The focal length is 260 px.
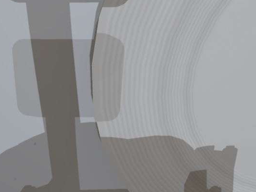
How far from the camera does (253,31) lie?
0.123m

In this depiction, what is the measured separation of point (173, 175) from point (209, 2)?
0.317ft

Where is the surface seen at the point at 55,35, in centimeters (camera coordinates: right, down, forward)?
(-3.5, -2.9, 12.8)

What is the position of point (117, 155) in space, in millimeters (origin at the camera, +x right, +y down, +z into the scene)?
(-6, 32, 139)

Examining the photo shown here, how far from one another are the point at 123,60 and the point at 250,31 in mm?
63

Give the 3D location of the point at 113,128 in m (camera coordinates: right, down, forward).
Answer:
(-0.007, 0.016, 0.133)

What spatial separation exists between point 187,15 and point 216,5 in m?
0.014

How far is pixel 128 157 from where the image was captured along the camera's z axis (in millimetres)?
141

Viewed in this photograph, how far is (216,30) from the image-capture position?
0.123m

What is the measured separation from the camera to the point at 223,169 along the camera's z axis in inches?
6.25

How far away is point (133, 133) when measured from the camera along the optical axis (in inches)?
5.38

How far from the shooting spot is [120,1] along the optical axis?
0.106 metres

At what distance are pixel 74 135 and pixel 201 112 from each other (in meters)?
0.074

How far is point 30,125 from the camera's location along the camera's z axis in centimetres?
15.0

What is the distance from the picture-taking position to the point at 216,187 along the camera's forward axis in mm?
161

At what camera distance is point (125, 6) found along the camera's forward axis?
107 millimetres
